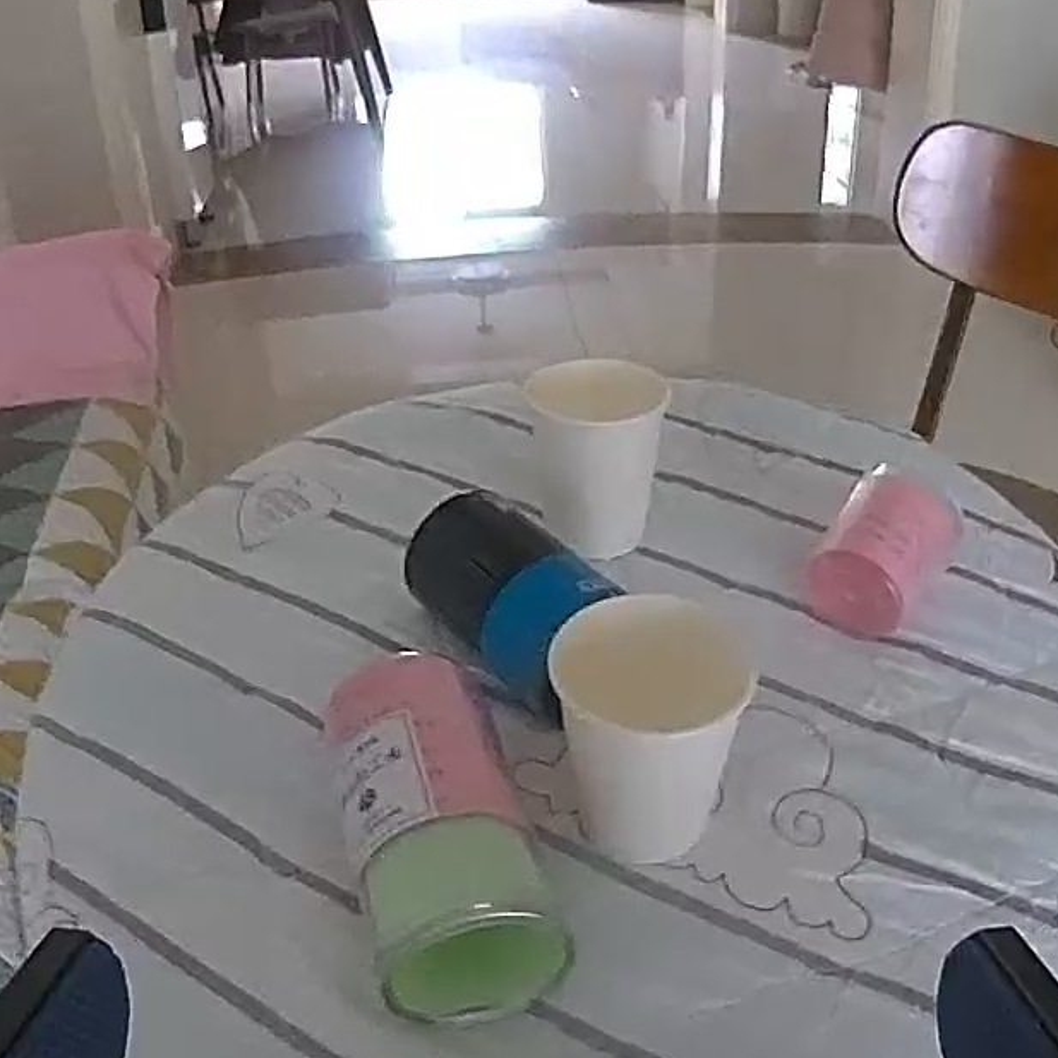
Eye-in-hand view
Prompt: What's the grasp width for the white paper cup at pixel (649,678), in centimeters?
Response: 6.3 centimetres

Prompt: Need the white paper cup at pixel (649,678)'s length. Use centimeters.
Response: 9.9 centimetres

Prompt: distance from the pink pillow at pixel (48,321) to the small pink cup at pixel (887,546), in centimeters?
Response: 131.2 centimetres

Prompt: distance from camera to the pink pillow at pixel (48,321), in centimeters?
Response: 137.1 centimetres

